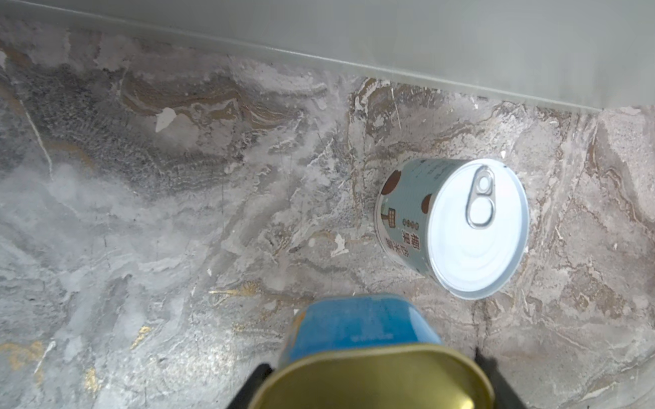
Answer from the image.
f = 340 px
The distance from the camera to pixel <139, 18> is 5.9 in.
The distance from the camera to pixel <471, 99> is 9.5 in.
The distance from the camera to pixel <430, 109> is 9.1 in.
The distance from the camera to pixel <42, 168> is 6.7 in.
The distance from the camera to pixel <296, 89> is 7.9 in.
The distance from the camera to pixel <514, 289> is 11.2 in.
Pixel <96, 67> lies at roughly 6.7 in from the camera.
